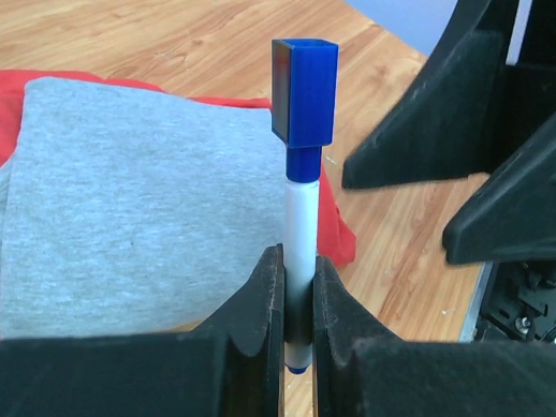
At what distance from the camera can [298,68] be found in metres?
0.087

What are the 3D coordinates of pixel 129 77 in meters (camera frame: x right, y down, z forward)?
(-0.136, -0.120, 0.391)

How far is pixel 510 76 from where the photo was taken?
0.167 m

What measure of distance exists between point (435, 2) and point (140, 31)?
412mm

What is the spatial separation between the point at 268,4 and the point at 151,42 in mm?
183

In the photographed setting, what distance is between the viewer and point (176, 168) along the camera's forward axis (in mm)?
301

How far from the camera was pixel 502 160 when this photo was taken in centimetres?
17.9

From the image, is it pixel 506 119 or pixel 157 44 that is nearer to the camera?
pixel 506 119

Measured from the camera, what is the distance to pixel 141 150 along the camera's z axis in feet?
0.986

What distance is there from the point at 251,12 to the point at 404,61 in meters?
0.213

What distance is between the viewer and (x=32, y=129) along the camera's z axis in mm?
289

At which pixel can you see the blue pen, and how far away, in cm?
(301, 218), 10.9 cm

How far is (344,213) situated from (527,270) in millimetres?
184

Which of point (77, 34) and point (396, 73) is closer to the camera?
point (77, 34)

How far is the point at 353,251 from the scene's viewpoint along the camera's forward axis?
332 millimetres

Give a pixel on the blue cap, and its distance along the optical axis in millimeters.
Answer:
(304, 92), 90 millimeters

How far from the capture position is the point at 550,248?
0.373 feet

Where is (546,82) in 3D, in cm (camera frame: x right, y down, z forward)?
(10.3, -4.8, 15.3)

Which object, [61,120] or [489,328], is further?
[489,328]
